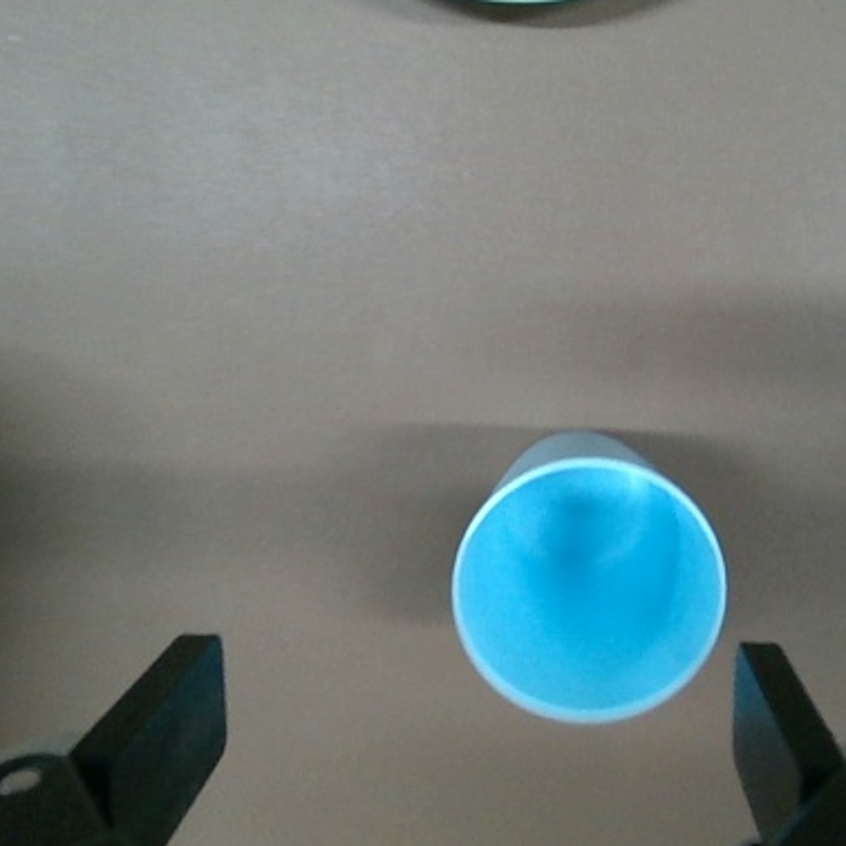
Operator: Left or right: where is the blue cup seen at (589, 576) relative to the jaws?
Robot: right
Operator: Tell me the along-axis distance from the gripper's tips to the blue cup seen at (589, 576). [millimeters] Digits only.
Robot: 160
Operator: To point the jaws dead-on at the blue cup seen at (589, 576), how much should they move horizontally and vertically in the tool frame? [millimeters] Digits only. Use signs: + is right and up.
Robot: (30, -33)
